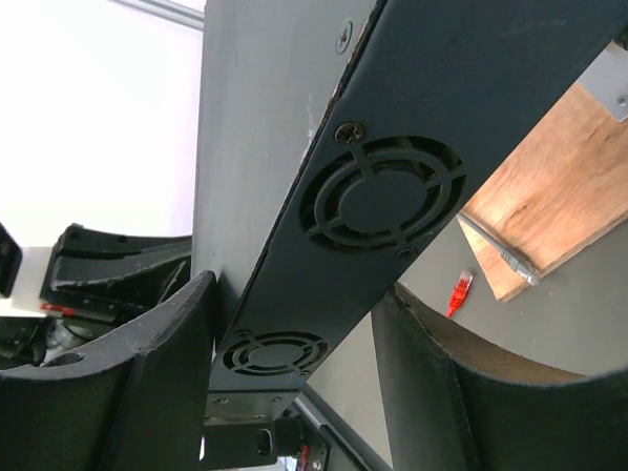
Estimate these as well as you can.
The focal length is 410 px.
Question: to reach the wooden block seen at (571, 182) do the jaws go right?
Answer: Yes

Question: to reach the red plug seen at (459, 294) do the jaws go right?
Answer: Yes

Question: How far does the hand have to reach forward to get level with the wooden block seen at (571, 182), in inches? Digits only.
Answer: 6.5

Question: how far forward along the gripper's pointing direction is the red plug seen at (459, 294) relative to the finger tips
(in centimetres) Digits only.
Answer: 14.5

